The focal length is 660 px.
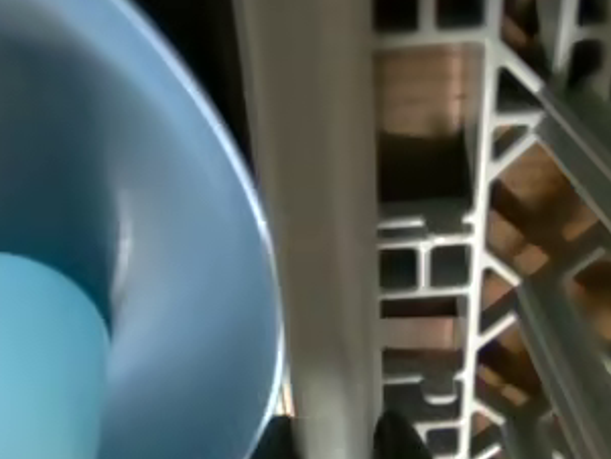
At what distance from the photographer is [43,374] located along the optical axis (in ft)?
0.479

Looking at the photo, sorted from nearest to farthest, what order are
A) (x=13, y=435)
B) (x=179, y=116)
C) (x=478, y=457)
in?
1. (x=13, y=435)
2. (x=179, y=116)
3. (x=478, y=457)

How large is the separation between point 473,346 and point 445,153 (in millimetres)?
57

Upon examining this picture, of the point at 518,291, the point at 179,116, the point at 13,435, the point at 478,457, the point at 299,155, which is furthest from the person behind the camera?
the point at 478,457

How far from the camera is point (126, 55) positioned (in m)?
0.142

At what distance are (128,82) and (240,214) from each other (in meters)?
0.039

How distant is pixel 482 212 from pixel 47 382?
0.108m

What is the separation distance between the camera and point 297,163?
64mm

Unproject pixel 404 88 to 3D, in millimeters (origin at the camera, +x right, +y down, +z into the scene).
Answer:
(23, -33, 155)

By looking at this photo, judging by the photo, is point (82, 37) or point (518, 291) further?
point (518, 291)

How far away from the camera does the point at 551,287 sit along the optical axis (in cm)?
17.2

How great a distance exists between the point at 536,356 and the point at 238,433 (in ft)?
0.245

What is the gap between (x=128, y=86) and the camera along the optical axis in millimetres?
148

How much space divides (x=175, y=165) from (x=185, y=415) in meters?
0.065

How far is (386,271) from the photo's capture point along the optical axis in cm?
17.6

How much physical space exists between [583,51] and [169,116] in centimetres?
9.4

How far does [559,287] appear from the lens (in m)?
0.171

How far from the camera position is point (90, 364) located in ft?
0.545

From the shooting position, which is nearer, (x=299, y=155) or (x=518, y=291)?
(x=299, y=155)

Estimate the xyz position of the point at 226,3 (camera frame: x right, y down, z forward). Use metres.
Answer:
(-0.017, -0.048, 0.141)

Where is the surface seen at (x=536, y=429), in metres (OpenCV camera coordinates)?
(0.071, 0.061, 0.200)

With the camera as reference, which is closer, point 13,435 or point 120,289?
point 13,435

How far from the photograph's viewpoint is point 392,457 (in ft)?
0.254
